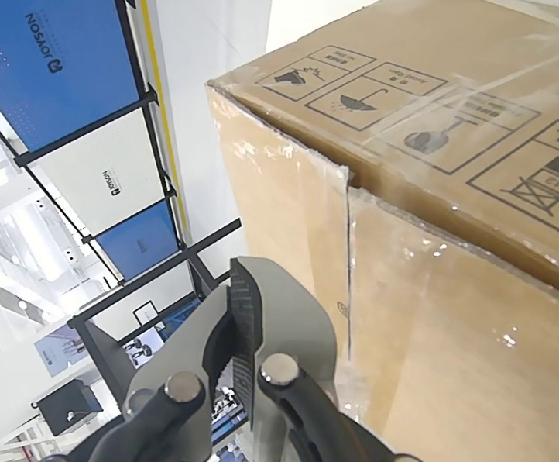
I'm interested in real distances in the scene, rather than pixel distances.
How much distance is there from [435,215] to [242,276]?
0.066m

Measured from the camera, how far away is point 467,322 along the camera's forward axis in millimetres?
131

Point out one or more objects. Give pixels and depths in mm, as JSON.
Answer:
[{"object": "box", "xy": [496, 322], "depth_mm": 122}]

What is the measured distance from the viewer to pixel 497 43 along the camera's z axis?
0.179m

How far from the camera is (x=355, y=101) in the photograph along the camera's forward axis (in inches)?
6.53

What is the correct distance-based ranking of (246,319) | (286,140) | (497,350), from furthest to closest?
1. (286,140)
2. (497,350)
3. (246,319)

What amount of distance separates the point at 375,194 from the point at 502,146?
44 millimetres

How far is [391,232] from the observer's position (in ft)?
0.451

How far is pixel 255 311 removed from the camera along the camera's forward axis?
99mm

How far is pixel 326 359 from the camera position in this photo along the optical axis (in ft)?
0.303

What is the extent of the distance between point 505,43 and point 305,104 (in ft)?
0.318

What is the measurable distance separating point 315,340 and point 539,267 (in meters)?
0.067

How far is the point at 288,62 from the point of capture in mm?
198

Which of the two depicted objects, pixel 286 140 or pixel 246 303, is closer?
pixel 246 303

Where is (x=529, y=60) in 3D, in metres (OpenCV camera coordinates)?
(0.106, -0.071, 0.166)

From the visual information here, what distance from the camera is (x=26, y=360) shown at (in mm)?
3214

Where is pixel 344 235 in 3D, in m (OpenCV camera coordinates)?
(0.028, 0.004, 0.162)
